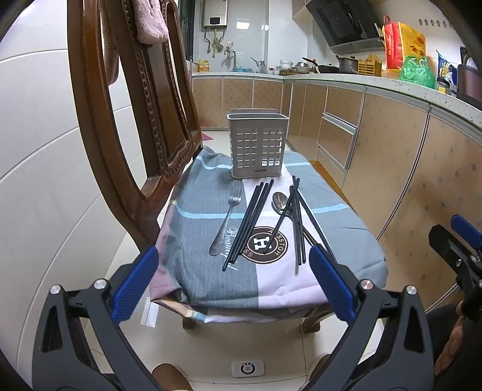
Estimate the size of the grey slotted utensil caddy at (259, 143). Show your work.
Actual span ≈ 13.4 cm
Edge pixels: (230, 146), (285, 142)
Apparent span = √((285 - 230)² + (146 - 142)²) = 55 px
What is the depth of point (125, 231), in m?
0.82
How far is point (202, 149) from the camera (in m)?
0.54
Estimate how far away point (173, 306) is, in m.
0.20
